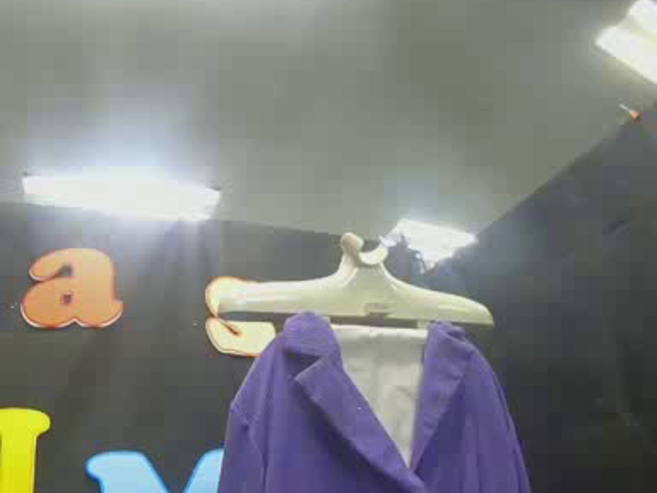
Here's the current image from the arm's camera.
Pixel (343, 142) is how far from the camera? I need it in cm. ~288.3 cm
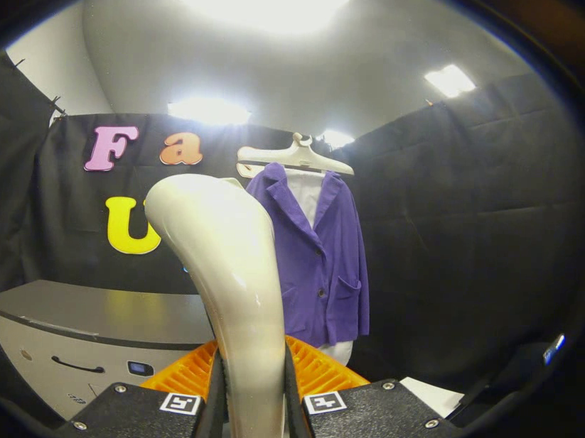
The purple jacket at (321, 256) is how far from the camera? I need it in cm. ~56.3 cm
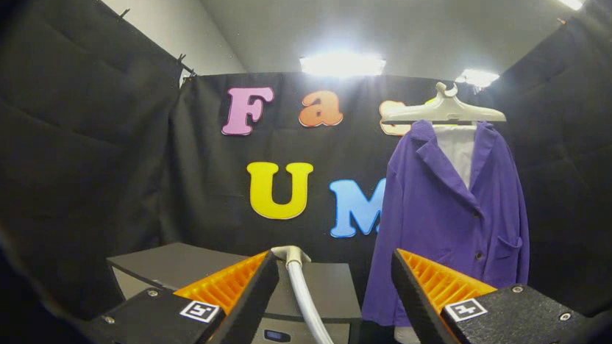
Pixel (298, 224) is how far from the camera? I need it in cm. ~107.9 cm
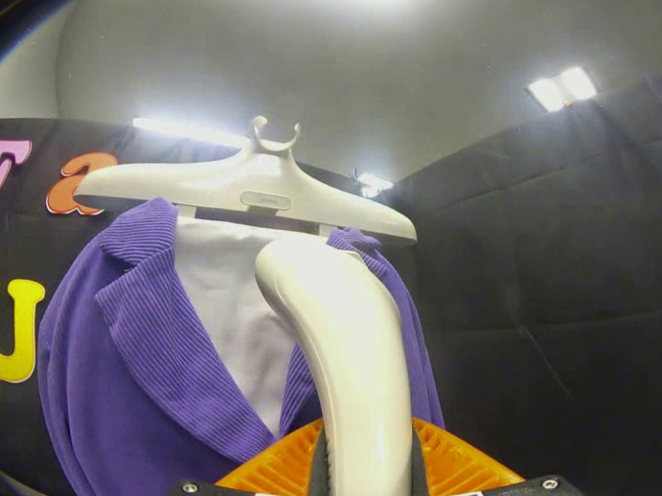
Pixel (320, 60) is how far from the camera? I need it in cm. ~166.1 cm
